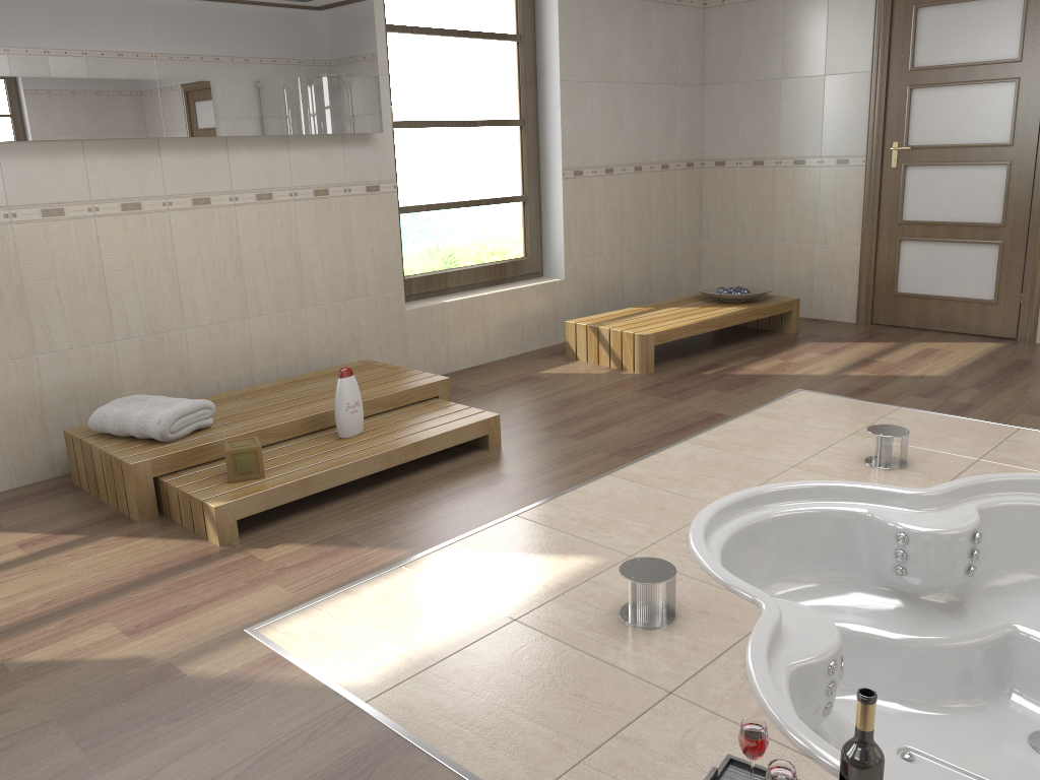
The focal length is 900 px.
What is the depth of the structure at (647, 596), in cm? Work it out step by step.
Edges: (647, 557), (647, 628)
Physical size ≈ 18.8 cm
Apparent size = 628 − 557 = 71 px
Distance = focal length × physical size / apparent size = 900 × 18.8 / 71 = 238.3 cm
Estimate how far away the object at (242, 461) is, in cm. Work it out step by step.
Edges: (242, 436), (247, 480)
Physical size ≈ 15.4 cm
Apparent size = √((247 − 242)² + (480 − 436)²) = 44 px
Distance = focal length × physical size / apparent size = 900 × 15.4 / 44 = 315.0 cm
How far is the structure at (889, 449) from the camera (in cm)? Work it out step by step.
Edges: (887, 424), (887, 469)
Physical size ≈ 17.0 cm
Apparent size = 469 − 424 = 45 px
Distance = focal length × physical size / apparent size = 900 × 17.0 / 45 = 340.0 cm
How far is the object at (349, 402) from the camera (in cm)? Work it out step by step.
Edges: (346, 366), (350, 437)
Physical size ≈ 27.7 cm
Apparent size = √((350 − 346)² + (437 − 366)²) = 71 px
Distance = focal length × physical size / apparent size = 900 × 27.7 / 71 = 351.1 cm
